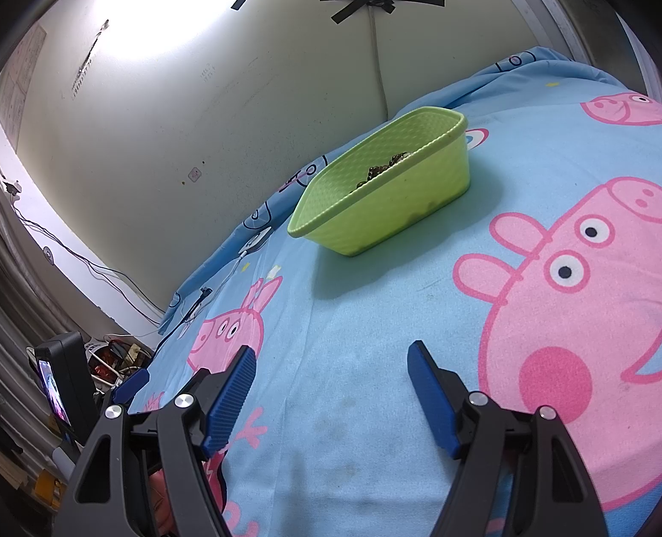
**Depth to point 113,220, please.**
57.1 cm

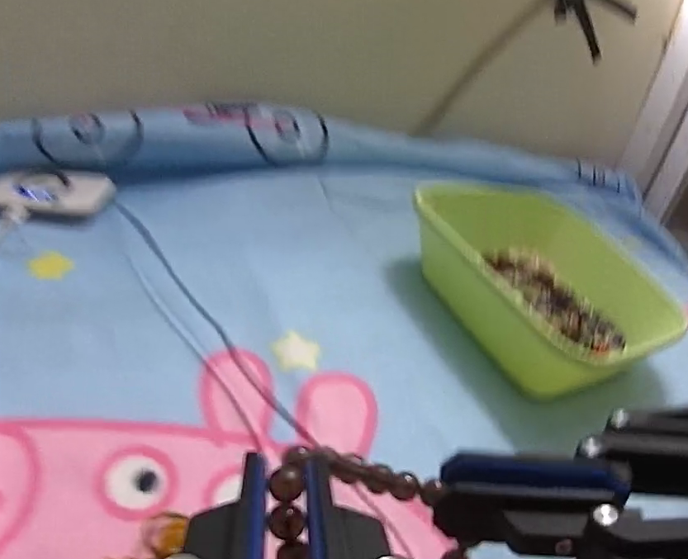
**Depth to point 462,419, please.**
25.3 cm

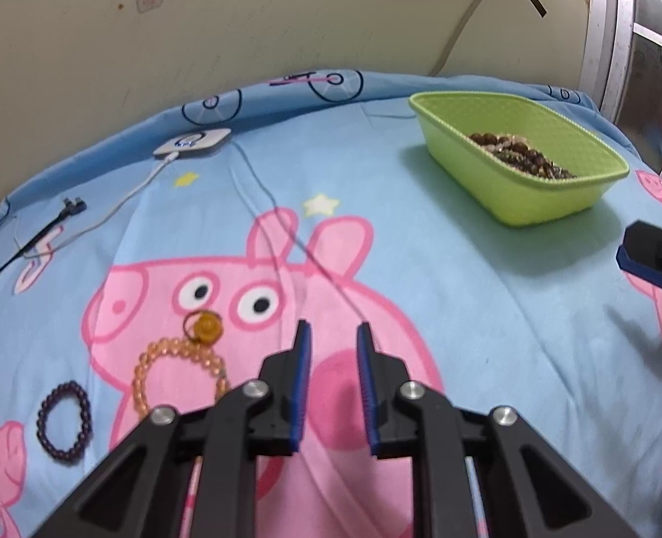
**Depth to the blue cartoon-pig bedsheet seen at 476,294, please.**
16.0 cm

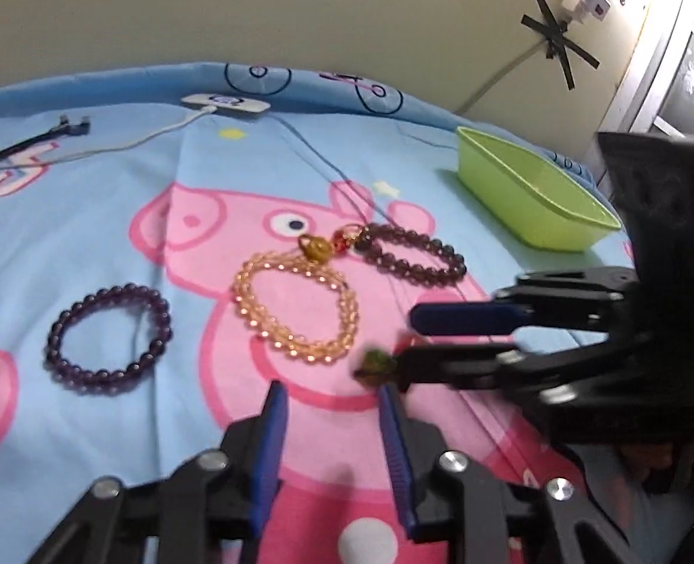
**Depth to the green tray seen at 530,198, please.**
27.3 cm

